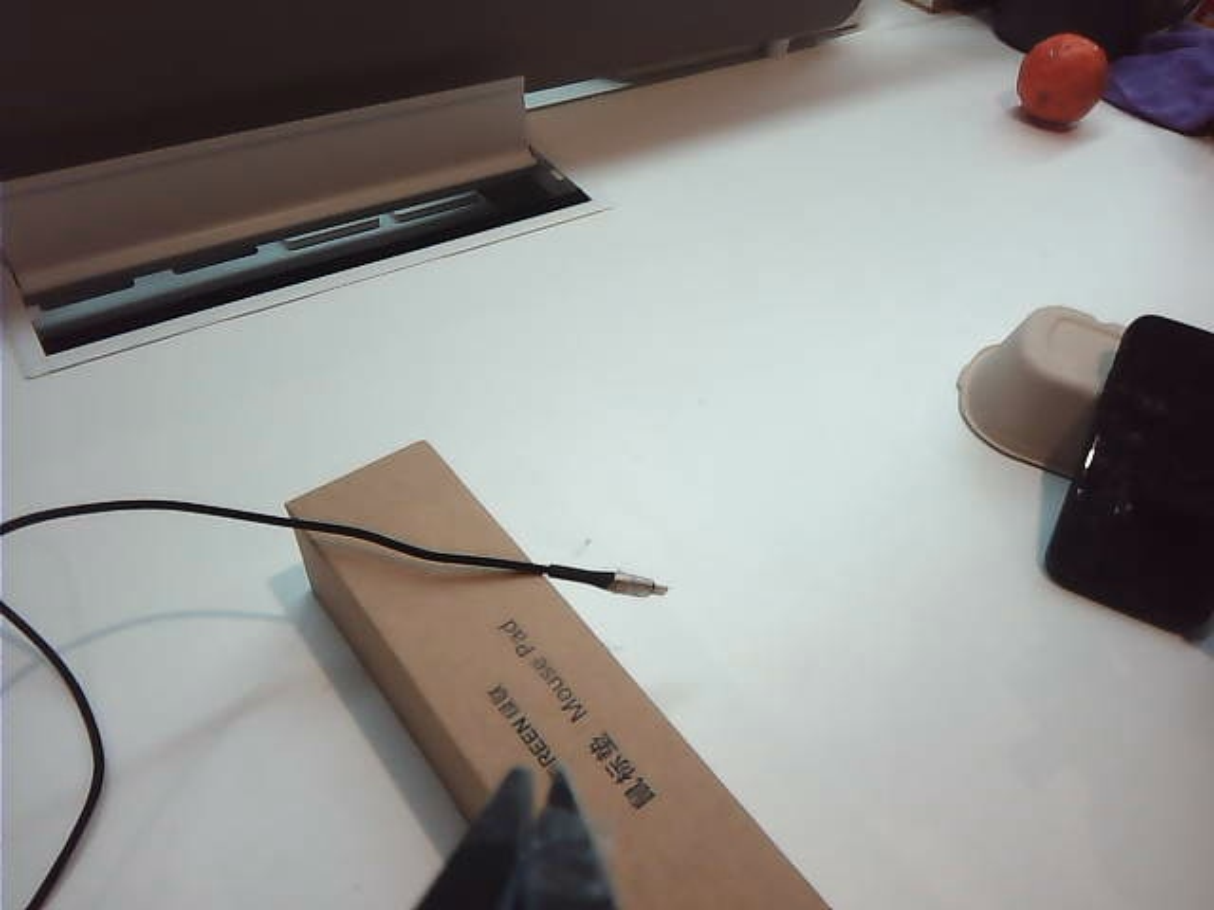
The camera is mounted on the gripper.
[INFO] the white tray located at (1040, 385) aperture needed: 8.0 centimeters
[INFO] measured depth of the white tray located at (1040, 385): 49.8 centimeters
